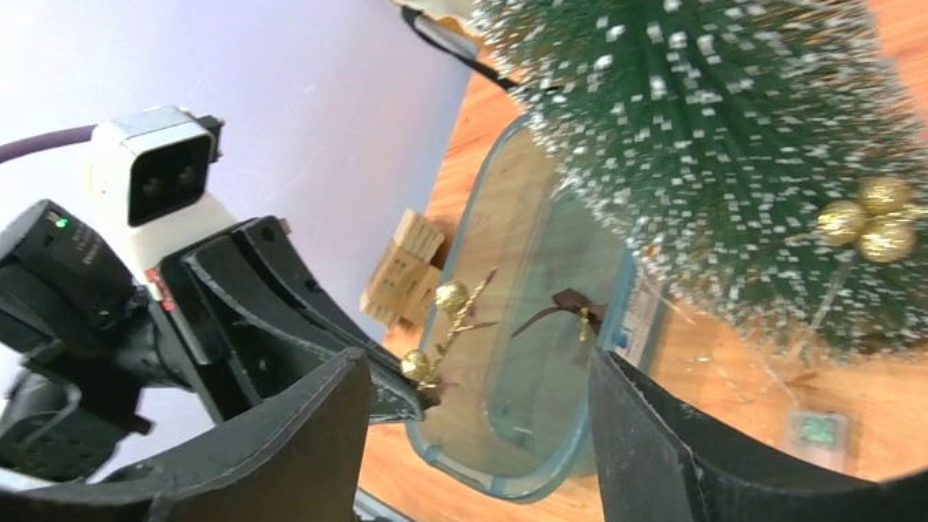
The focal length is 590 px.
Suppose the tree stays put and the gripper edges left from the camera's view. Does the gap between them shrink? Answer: no
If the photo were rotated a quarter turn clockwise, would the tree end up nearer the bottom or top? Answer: bottom
